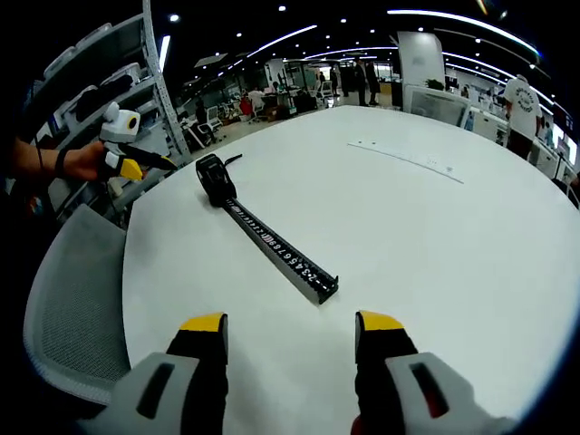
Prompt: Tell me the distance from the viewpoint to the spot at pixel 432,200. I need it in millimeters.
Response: 239 mm, roughly.

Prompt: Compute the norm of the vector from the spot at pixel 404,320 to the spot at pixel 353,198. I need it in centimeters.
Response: Around 18.8 cm, point to point.

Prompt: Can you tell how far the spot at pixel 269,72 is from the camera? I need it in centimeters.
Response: Roughly 467.5 cm from the viewpoint.

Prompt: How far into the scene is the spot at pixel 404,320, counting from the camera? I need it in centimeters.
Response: Estimated at 13.6 cm.

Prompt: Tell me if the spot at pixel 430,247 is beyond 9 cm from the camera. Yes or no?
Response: yes

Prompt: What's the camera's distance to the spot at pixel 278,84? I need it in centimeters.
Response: That's 435.8 cm.

